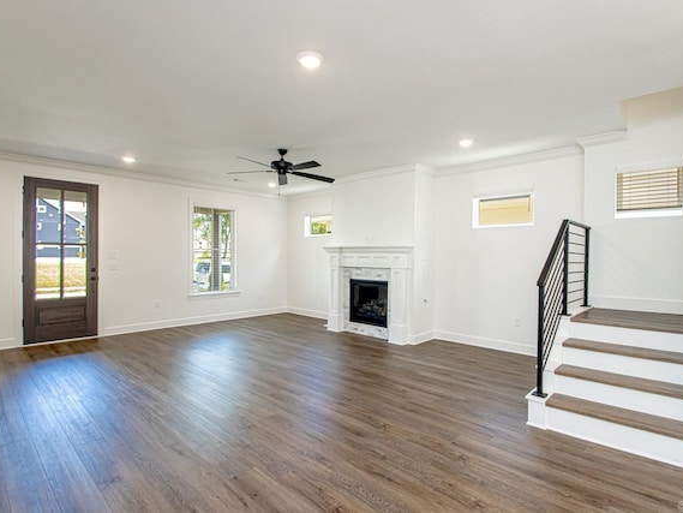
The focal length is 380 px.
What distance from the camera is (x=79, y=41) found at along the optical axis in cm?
253

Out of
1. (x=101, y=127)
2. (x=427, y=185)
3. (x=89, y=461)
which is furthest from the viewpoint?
(x=427, y=185)

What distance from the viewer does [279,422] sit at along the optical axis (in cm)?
316

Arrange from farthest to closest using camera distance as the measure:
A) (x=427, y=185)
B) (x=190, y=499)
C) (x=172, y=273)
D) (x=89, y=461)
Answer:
(x=172, y=273), (x=427, y=185), (x=89, y=461), (x=190, y=499)

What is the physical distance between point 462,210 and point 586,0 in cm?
395

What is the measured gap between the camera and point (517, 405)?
11.2 ft

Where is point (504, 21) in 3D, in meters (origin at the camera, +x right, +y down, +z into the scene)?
(0.97, -1.39, 2.22)

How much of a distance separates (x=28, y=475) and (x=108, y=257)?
4620 mm

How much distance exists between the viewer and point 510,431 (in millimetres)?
2916

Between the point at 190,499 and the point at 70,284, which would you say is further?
the point at 70,284

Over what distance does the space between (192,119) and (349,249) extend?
349cm

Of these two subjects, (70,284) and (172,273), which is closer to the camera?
(70,284)

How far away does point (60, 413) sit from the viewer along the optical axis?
337cm

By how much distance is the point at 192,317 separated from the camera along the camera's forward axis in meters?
7.50

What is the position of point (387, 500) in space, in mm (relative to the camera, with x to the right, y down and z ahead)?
(260, 1377, 2141)

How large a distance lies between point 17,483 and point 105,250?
4.70 metres

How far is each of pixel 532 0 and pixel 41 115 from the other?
4.48 metres

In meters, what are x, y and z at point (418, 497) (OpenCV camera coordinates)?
(0.44, 1.38, 2.16)

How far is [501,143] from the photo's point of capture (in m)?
4.65

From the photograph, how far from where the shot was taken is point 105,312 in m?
6.43

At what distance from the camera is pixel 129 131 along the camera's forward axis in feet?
14.5

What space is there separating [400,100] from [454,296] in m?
3.51

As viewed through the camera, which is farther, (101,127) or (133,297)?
(133,297)
